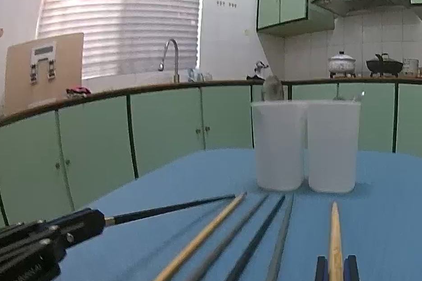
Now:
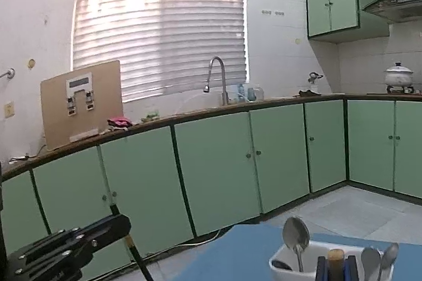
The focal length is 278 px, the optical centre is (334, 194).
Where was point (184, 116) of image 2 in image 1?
[140, 88]
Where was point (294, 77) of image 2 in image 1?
[241, 66]
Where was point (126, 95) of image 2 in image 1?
[84, 71]
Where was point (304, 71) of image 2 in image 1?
[251, 60]
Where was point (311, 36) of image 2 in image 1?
[259, 28]
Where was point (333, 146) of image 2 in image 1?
hidden
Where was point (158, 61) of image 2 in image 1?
[117, 41]
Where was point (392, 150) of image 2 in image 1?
hidden
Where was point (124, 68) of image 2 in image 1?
[85, 44]
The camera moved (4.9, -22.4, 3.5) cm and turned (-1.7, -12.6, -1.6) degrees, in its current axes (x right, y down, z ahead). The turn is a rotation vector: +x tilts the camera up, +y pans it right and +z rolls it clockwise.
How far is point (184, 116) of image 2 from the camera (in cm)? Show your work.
Same point in image 1: (140, 88)
Lens distortion: too large to triangulate
Estimated depth ≈ 130.9 cm
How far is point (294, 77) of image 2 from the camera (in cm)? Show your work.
Same point in image 1: (241, 66)
Lens distortion: too large to triangulate
Estimated depth ≈ 238.6 cm
